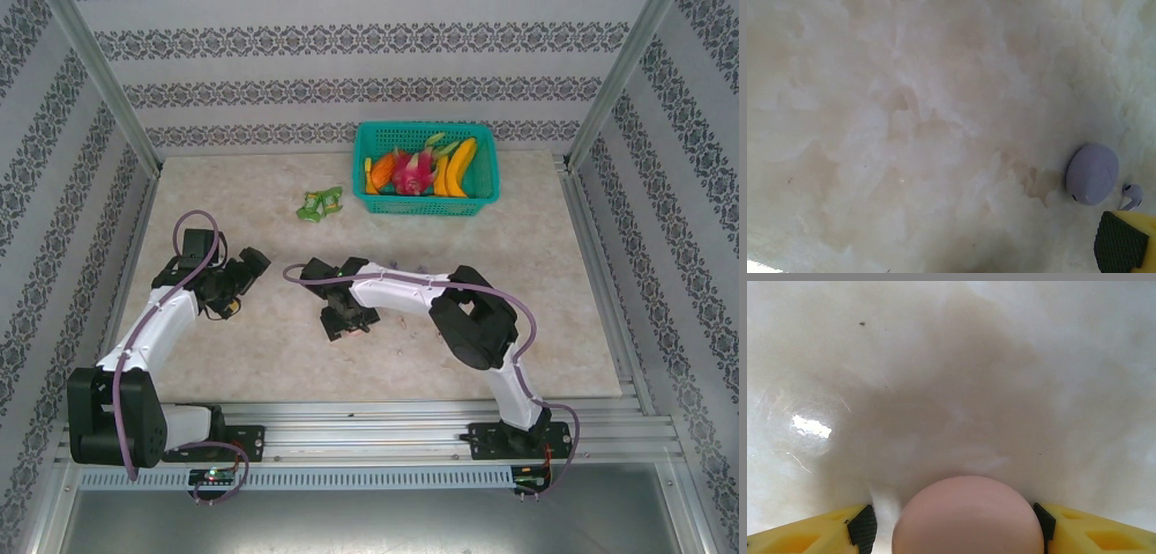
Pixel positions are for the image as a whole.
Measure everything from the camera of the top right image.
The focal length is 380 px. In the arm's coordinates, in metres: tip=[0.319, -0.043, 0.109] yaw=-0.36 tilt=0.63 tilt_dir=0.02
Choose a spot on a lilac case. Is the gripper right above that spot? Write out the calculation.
Lilac case: pixel (1092, 173)
Spot straight below the gripper: (789, 122)
Offset right in the image: about 0.214 m
Offset up in the image: about -0.072 m
Image right, in the arm's axes = (cos(yaw), sin(yaw)) = (cos(-0.36), sin(-0.36)) = (0.936, -0.352)
Image up, in the arm's axes = (-sin(yaw), cos(yaw)) = (0.352, 0.936)
Move = offset right * image right + offset up * image up = 0.214 * (0.936, -0.352) + (-0.072) * (0.352, 0.936) = (0.175, -0.143) m
Goal = tip + move = (0.319, -0.043) + (0.175, -0.143) = (0.494, -0.186) m
Distance to move = sqrt(0.175^2 + (-0.143)^2) = 0.226 m
Lined up (within 0.02 m)? 0.226 >= 0.02, so no
